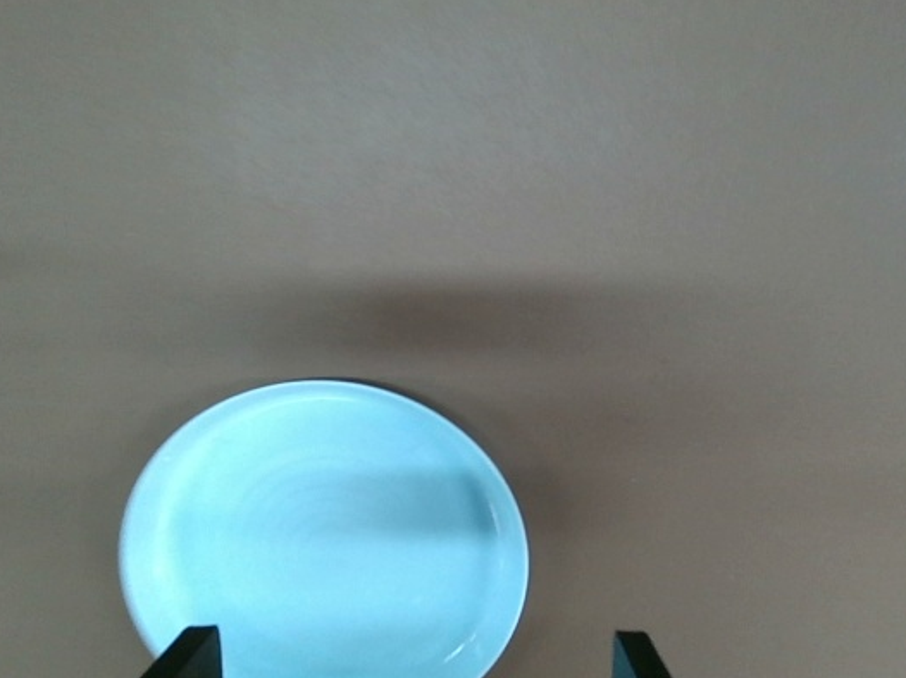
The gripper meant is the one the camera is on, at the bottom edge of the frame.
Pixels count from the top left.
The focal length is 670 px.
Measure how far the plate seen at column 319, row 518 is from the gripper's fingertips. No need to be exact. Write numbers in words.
sixteen centimetres
